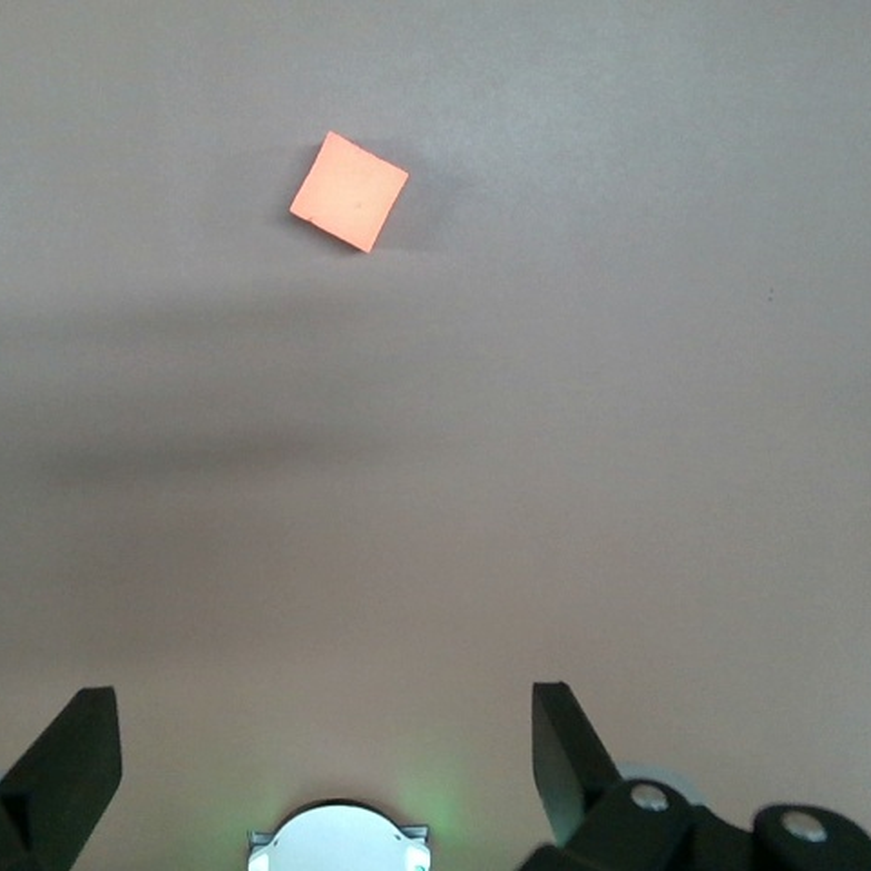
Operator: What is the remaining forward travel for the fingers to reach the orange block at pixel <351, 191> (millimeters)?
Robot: 339
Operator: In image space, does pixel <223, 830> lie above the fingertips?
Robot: no
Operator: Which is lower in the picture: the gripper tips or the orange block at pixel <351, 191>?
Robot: the gripper tips
